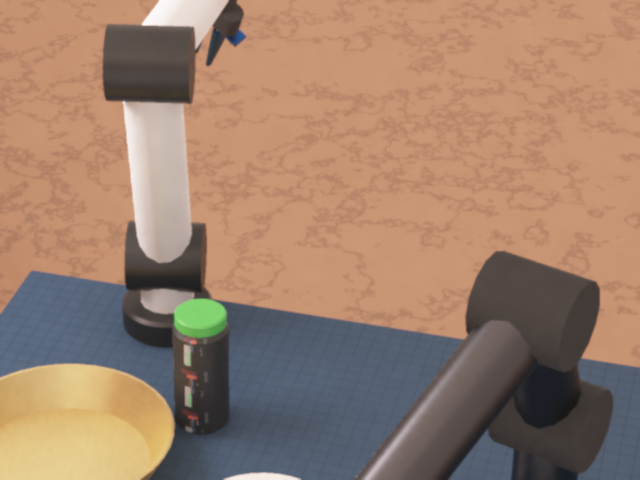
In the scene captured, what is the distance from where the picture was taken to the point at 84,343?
88.75 inches

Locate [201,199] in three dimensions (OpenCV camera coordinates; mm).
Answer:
(-242, -83, 3931)

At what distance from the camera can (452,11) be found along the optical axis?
470.9 cm

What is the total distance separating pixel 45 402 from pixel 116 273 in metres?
1.561

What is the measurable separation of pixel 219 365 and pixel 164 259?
0.187 metres

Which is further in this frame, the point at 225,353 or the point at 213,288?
the point at 213,288

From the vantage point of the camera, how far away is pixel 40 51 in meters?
4.483

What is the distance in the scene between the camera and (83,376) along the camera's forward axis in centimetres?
214.0

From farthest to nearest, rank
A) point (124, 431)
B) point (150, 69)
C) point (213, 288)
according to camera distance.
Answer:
point (213, 288), point (124, 431), point (150, 69)

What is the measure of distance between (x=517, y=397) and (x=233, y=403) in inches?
18.34

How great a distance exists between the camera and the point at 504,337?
66.16 inches

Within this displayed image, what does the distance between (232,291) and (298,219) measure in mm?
291

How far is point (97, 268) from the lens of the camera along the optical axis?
370.6 cm

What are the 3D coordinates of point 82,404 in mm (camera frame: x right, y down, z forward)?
(-264, 183, 2141)

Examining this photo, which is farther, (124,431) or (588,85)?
(588,85)

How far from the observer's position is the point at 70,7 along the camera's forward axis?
468.6cm

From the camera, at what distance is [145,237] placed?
2.176 m

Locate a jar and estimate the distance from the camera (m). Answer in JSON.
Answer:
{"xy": [201, 366], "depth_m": 2.056}
